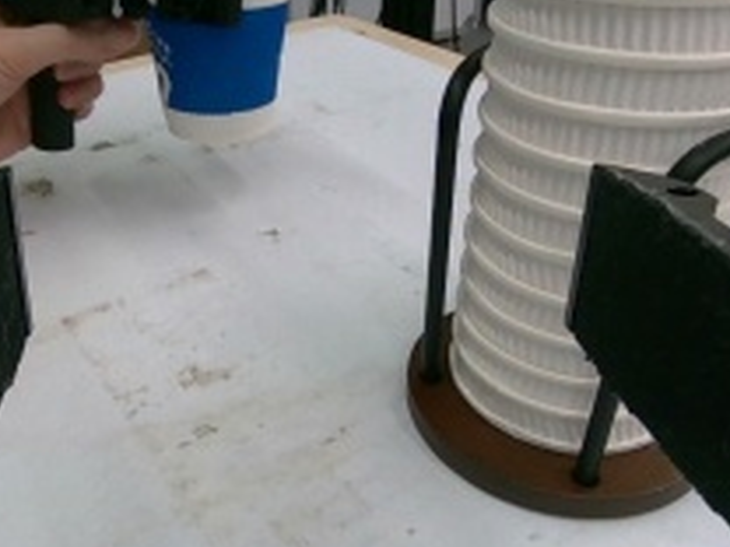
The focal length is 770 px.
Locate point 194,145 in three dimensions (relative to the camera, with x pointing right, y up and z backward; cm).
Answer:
(-11.4, 8.6, -49.6)

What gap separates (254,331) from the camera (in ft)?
1.09

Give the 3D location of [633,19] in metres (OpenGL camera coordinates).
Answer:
(0.062, 0.060, -0.190)

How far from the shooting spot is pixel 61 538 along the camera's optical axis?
238 millimetres

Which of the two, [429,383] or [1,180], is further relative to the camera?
[429,383]

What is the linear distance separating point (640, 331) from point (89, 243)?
13.44 inches

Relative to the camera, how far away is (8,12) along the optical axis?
0.34 meters

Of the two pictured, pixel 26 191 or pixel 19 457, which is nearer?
pixel 19 457

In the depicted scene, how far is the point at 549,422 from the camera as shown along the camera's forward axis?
0.26 meters

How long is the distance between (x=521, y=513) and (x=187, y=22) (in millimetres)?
252

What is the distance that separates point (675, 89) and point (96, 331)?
0.24 meters

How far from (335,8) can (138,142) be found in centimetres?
104.7

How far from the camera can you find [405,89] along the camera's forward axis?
1.933ft

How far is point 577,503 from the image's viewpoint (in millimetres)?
255

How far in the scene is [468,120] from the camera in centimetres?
54.5

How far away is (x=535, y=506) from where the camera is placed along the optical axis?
0.26m

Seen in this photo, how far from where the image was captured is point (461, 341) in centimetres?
27.6

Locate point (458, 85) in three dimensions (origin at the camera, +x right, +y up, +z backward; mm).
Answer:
(27, 57, -238)

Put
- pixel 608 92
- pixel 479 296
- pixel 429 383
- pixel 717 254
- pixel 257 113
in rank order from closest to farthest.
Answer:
pixel 717 254, pixel 608 92, pixel 479 296, pixel 429 383, pixel 257 113

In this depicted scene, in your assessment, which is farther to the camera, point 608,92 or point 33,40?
point 33,40

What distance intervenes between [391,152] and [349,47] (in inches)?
8.82

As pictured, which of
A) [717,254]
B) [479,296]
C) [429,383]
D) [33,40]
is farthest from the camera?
[33,40]

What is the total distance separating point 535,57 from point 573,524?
147 millimetres
